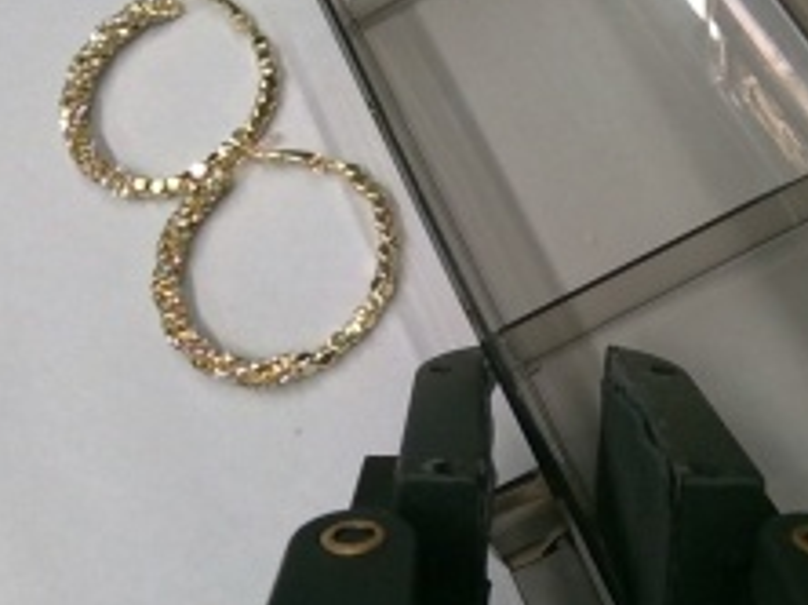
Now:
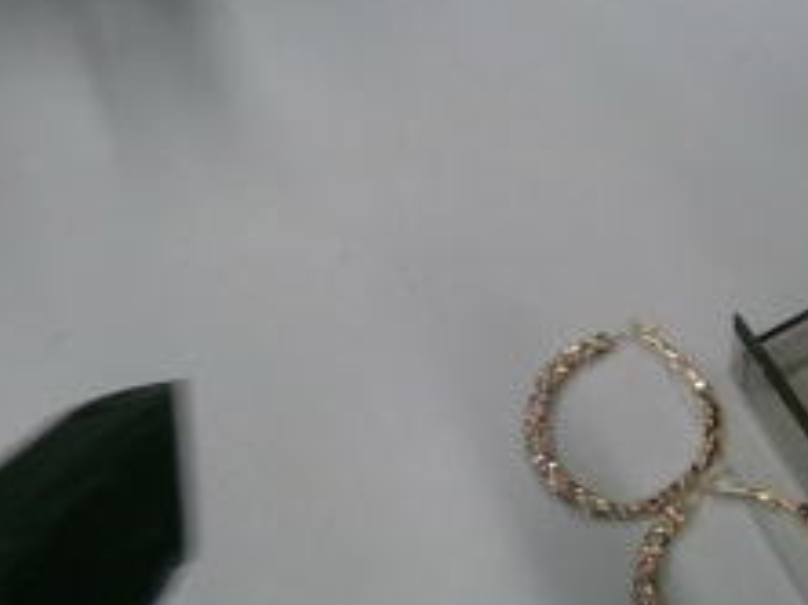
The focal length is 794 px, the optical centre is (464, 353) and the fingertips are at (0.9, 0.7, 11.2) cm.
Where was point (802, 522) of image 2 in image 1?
[347, 183]
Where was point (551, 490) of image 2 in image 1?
[85, 174]
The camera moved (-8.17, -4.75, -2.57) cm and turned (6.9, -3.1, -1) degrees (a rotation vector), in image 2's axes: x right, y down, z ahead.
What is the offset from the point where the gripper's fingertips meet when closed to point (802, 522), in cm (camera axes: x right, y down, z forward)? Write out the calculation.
Same point in image 1: (347, 183)
Lens distortion: small
Without the rotation = (347, 183) rotated by (-6.9, 3.1, 1) degrees = (394, 280)
Parallax in x = 394 - 802 = -408 px
Pixels from centre = 394 - 464 = -70 px
Depth = (focal length × move right - pixels from centre × move ahead) / parallax = (794 × (-8.17) - (-70) × (-2.57)) / (-408) = (-6486.98 - 179.9) / (-408) = -6666.88 / (-408) = 16.3 cm
Right of the camera = (x - centre x) × depth / focal length = (802 - 464) × 16.3 / 794 = 6.9 cm
Down from the camera = (y - centre y) × depth / focal length = (522 - 353) × 16.3 / 794 = 3.5 cm
From the fingertips = (right, down, depth) - fingertips = (6.9, 3.5, 16.3) - (0.9, 0.7, 11.2) = (6.0, 2.8, 5.1) cm
Between the fingers? no
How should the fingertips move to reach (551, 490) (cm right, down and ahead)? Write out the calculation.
Same point in image 1: (85, 174)
Lens distortion: small
Without the rotation = (85, 174) rotated by (-6.9, 3.1, 1) degrees = (145, 269)
Parallax in x = 145 - 551 = -406 px
Pixels from centre = 145 - 464 = -319 px
Depth = (focal length × move right - pixels from centre × move ahead) / parallax = (794 × (-8.17) - (-319) × (-2.57)) / (-406) = (-6486.98 - 819.83) / (-406) = -7306.81 / (-406) = 18.0 cm
Right of the camera = (x - centre x) × depth / focal length = (551 - 464) × 18.0 / 794 = 2.0 cm
Down from the camera = (y - centre y) × depth / focal length = (490 - 353) × 18.0 / 794 = 3.1 cm
From the fingertips = (right, down, depth) - fingertips = (2.0, 3.1, 18.0) - (0.9, 0.7, 11.2) = (1.1, 2.4, 6.8) cm
Between the fingers? no
